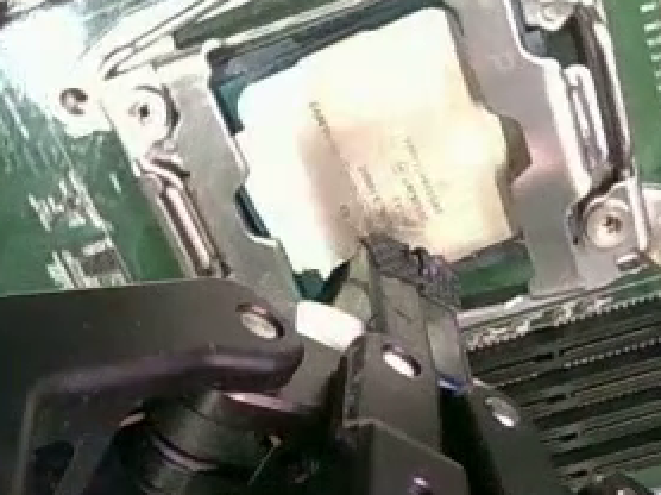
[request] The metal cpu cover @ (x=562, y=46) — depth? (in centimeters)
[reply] 16.0 cm
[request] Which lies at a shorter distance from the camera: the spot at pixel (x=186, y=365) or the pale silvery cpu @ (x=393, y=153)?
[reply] the spot at pixel (x=186, y=365)
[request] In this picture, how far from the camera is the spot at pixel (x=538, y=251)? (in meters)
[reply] 0.161 m
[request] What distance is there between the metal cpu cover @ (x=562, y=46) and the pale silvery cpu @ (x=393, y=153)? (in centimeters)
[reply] 3.3 cm
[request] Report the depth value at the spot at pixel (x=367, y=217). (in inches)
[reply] 6.6 in
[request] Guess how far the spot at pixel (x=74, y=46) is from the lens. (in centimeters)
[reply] 16.5 cm
